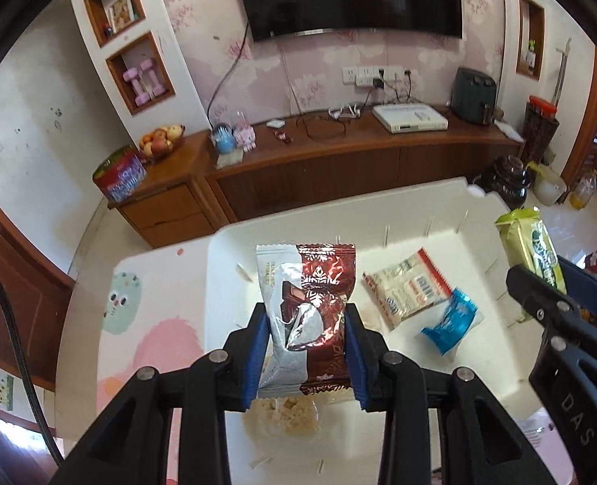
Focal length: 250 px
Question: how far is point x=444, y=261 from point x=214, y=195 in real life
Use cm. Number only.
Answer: 102.4

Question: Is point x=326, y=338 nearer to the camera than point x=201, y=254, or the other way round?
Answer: point x=326, y=338

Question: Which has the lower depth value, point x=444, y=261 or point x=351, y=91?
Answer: point x=444, y=261

